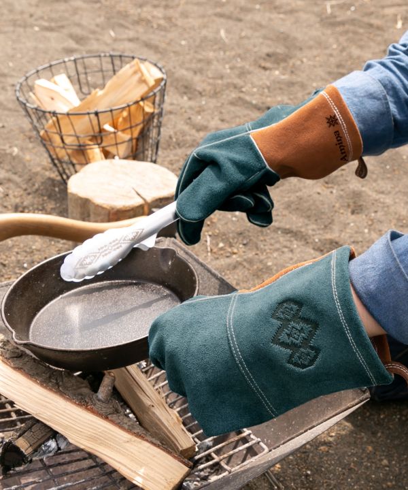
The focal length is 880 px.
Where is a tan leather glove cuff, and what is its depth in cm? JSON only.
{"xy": [311, 138], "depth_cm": 109.8}
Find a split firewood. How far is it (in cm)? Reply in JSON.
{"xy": [101, 101], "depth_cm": 177.9}
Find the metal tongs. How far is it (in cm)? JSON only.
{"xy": [115, 245], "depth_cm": 110.1}
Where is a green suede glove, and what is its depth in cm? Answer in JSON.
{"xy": [267, 346], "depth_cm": 91.6}
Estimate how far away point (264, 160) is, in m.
1.093
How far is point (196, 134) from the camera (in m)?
2.042
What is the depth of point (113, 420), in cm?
110.2
